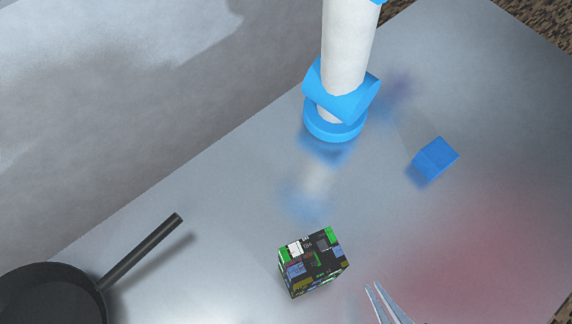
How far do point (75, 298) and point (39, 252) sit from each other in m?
0.748

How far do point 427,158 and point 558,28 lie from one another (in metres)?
1.810

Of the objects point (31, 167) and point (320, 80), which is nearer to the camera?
point (320, 80)

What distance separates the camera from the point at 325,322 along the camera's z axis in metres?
0.638

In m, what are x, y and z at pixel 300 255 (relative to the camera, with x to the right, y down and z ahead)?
(0.021, 0.132, 0.532)

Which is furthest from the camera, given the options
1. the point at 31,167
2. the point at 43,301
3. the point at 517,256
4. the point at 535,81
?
the point at 31,167

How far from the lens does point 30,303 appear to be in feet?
2.089

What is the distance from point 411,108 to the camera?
82.2cm

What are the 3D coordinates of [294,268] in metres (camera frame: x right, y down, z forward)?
(0.012, 0.149, 0.524)

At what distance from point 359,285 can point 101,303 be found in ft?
1.427

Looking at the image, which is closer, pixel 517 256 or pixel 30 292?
pixel 30 292

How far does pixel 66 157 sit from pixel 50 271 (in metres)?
0.460

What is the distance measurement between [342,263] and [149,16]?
2.305 feet

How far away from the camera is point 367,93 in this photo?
668 millimetres

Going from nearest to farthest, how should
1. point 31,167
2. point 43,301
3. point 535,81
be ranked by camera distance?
point 43,301 → point 535,81 → point 31,167

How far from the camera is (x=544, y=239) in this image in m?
0.705

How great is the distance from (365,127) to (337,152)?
87mm

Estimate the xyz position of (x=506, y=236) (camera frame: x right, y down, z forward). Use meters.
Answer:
(0.414, 0.140, 0.707)

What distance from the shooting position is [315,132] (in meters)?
0.770

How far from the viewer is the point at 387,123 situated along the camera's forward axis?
31.70 inches

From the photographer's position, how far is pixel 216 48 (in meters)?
1.099

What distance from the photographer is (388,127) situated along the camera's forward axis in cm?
80.0

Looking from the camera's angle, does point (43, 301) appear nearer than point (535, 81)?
Yes
